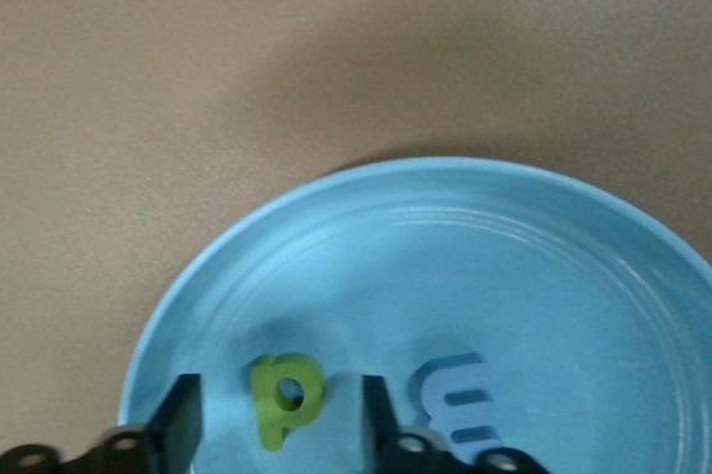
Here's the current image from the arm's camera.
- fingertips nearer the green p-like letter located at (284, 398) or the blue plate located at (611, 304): green p-like letter
